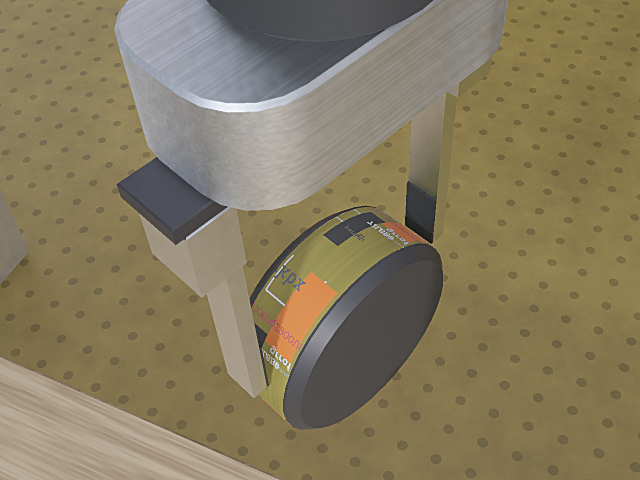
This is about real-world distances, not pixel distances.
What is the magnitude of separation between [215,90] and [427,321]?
0.622 feet

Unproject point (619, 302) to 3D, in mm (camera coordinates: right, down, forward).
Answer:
(486, 101, 1402)

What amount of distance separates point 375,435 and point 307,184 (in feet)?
3.634

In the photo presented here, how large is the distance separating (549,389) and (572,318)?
0.141 meters

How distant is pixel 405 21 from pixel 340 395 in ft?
0.555

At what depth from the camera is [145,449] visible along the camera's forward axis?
478mm

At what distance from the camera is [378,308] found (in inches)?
11.98

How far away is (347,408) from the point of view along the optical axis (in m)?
0.338

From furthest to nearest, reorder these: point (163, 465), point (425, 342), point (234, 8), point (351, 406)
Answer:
point (425, 342) > point (163, 465) > point (351, 406) > point (234, 8)

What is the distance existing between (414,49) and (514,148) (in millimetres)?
1482

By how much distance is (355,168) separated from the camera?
63.80 inches

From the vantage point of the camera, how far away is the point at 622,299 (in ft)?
4.611

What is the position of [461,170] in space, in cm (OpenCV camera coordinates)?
(26.3, -12.9, 160.6)

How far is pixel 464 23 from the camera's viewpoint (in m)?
0.214

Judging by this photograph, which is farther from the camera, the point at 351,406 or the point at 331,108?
the point at 351,406

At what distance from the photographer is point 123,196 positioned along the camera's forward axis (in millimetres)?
217

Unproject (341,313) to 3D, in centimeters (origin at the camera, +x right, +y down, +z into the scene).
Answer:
(0.7, 2.4, 28.8)

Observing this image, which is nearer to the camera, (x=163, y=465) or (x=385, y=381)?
(x=385, y=381)

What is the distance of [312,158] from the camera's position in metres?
0.198

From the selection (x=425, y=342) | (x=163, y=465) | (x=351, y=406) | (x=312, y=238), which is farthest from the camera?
(x=425, y=342)

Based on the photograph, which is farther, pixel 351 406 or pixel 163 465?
pixel 163 465

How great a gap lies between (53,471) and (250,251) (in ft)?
3.395

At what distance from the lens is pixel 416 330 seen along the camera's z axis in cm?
34.5
